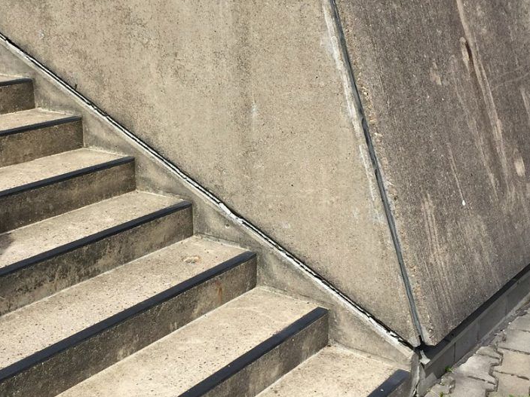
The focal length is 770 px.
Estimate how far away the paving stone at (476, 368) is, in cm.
411.7
